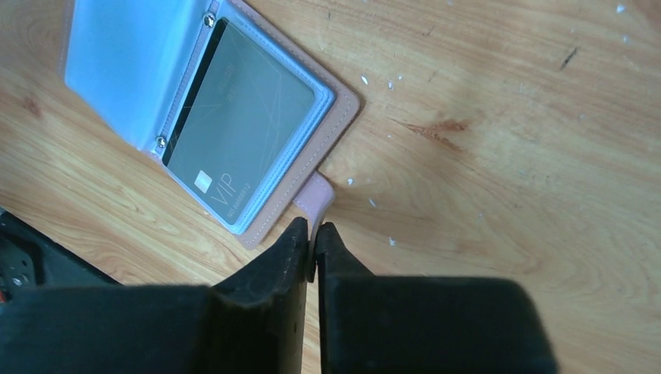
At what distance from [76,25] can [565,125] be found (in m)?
0.227

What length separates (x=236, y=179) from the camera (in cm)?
16.6

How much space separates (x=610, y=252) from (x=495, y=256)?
0.130 feet

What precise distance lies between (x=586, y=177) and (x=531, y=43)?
0.052m

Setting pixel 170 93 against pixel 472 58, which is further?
pixel 170 93

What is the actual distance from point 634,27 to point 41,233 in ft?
1.297

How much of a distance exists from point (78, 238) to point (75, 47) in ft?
0.514

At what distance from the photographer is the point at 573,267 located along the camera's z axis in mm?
132

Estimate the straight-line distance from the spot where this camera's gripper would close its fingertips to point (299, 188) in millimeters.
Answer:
22

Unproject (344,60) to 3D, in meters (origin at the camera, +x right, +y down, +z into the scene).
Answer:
(0.007, -0.051, 0.137)

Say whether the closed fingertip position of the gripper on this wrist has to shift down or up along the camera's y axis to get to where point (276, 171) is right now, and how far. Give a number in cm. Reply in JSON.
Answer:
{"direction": "up", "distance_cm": 2.5}

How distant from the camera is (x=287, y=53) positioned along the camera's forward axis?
136mm

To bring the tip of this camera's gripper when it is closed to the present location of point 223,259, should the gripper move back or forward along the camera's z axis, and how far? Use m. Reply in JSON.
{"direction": "forward", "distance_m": 0.057}

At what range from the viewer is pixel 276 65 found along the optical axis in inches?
5.41

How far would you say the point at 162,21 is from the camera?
0.498 ft

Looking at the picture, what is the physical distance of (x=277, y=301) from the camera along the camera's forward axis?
0.063 metres

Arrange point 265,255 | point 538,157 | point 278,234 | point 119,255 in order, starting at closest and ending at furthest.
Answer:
point 265,255 → point 538,157 → point 278,234 → point 119,255

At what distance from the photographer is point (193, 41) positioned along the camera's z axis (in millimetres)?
149

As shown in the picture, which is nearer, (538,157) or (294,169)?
(538,157)

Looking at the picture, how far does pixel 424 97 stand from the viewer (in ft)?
0.428

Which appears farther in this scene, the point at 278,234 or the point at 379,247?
the point at 278,234

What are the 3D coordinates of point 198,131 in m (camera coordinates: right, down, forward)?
(-0.063, -0.027, 0.164)

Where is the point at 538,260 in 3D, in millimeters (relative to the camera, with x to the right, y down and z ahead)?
(87, 31, 136)

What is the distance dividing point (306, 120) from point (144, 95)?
91mm

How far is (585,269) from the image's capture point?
0.428 ft

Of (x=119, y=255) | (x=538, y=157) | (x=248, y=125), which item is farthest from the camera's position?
(x=119, y=255)

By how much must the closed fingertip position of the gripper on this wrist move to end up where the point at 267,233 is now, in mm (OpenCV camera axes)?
(-27, 9, 36)
